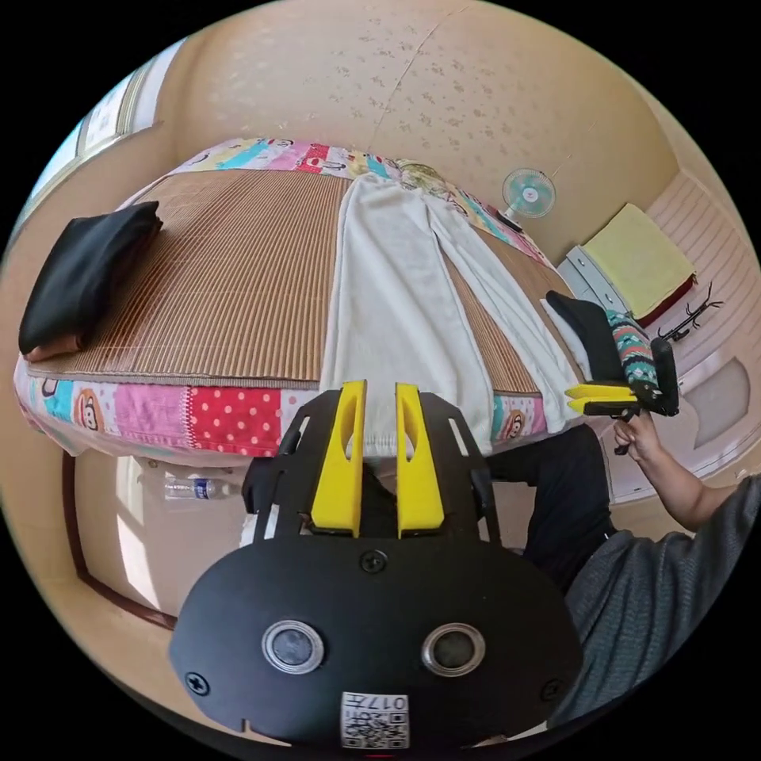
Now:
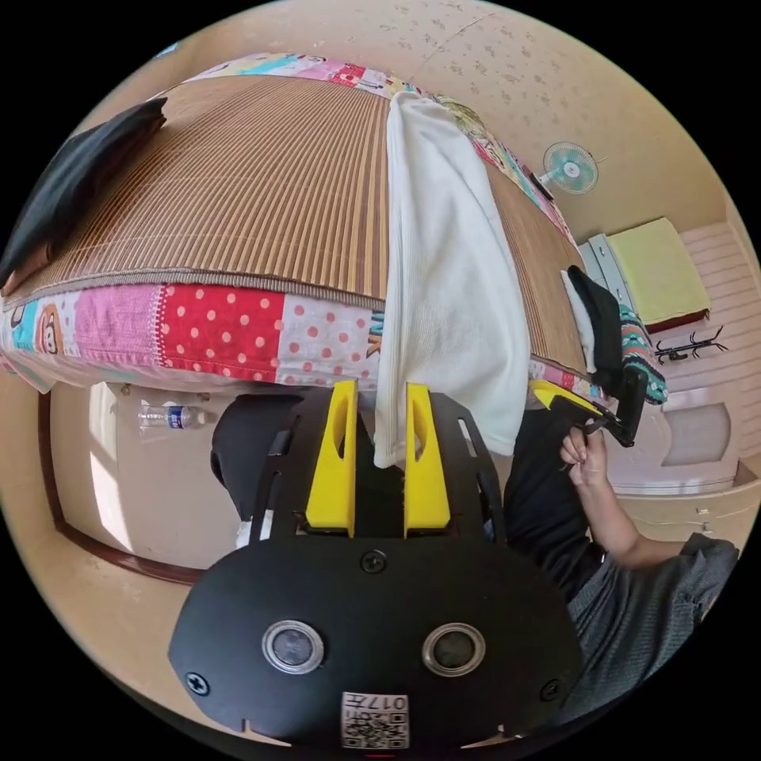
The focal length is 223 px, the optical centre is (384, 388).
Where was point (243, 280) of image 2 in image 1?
[249, 381]
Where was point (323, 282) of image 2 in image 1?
[308, 377]
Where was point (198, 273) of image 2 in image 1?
[214, 378]
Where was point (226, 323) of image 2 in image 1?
[239, 414]
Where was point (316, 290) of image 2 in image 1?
[304, 384]
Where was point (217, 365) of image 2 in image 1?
[236, 446]
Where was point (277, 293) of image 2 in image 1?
[275, 389]
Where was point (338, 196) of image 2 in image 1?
[314, 298]
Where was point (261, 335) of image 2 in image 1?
[267, 422]
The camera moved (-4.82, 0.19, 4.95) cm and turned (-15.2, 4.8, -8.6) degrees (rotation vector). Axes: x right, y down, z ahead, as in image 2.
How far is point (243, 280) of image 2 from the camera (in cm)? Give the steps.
In image 1: (249, 381)
Lens distortion: too large to triangulate
Depth: about 15.5 cm
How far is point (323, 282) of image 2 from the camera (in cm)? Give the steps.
In image 1: (308, 377)
Lens distortion: too large to triangulate
Depth: about 18.8 cm
